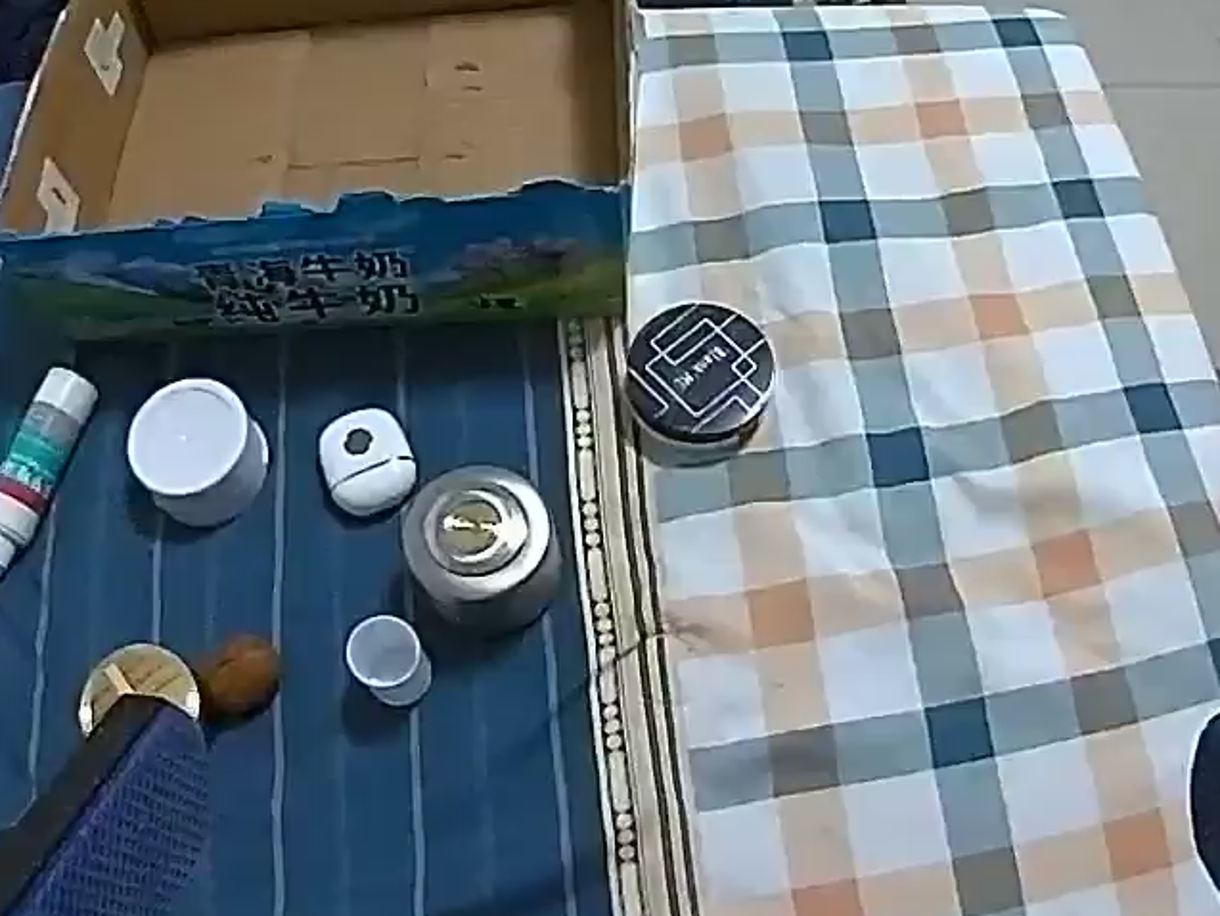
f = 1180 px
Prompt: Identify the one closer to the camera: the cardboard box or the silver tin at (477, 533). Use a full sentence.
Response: Measured from the camera, the closer of the cardboard box and the silver tin at (477, 533) is the silver tin.

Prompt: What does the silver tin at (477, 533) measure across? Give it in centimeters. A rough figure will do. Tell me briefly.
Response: Measured across, the silver tin at (477, 533) comes to 7 cm.

